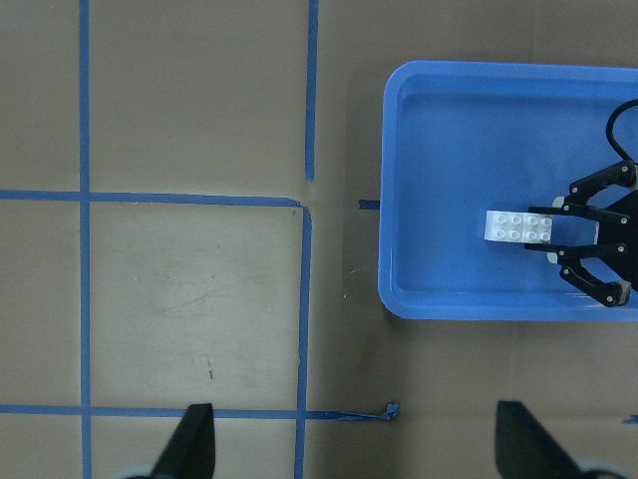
Question: what's the in-plane offset to the tray seen at (481,137) from the tool tip's line
Answer: 160 mm right, then 131 mm up

Question: to point at the white block seen at (510,227) how must the gripper move in left right and up down
Answer: 187 mm right, then 35 mm up

Question: If we only count the gripper's forward direction, how far is the white block seen at (510,227) from the fingertips?
Answer: approx. 340 mm

